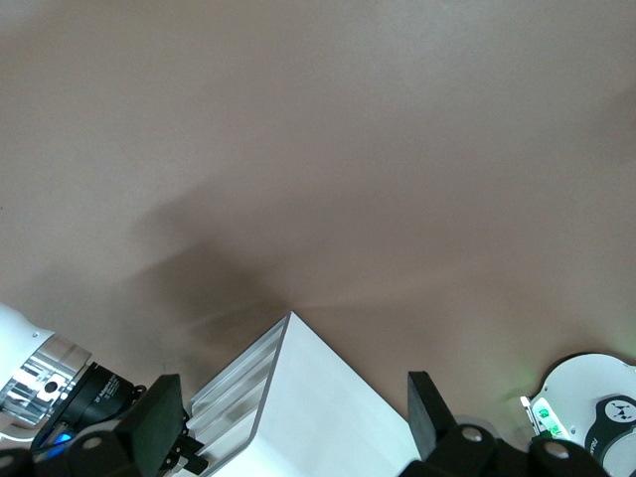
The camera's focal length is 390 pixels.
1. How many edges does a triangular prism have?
Nine edges
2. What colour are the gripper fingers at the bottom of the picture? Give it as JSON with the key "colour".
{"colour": "black"}
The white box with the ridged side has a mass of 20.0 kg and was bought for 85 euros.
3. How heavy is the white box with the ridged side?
20.0 kg
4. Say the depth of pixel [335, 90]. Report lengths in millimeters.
532 mm
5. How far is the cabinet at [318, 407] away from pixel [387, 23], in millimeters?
510 mm
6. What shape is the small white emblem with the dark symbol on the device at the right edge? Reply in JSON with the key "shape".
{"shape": "circle"}
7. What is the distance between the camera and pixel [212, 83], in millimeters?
542 mm
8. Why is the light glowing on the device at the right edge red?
It isn't red; it's green.
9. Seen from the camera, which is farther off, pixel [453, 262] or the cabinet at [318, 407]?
Pixel [453, 262]
